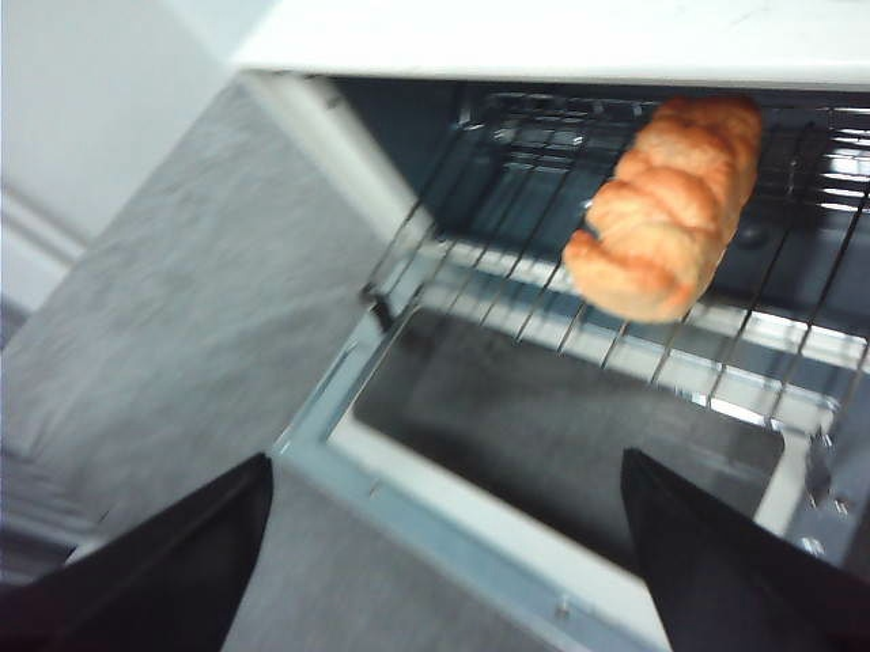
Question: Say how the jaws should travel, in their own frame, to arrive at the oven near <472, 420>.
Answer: Right by 0.6 in, down by 4.7 in, forward by 8.9 in

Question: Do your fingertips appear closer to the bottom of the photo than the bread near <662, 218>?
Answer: Yes

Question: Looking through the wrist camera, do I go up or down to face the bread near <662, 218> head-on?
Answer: Up

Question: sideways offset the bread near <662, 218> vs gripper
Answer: Right by 3.3 in

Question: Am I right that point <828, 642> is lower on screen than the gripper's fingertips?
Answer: Yes

